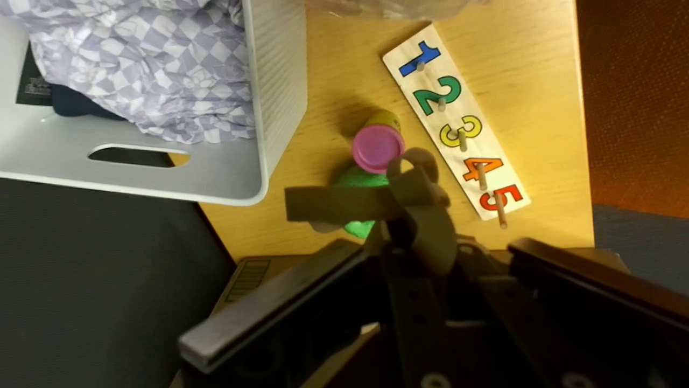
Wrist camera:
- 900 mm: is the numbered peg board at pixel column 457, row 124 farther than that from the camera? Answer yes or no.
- no
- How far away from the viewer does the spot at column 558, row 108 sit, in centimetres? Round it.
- 38 cm
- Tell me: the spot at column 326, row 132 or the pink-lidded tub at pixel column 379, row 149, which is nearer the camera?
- the pink-lidded tub at pixel column 379, row 149
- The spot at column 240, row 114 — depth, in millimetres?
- 373 mm
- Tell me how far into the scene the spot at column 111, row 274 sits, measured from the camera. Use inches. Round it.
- 17 in
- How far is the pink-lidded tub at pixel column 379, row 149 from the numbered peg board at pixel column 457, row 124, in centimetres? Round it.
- 9 cm
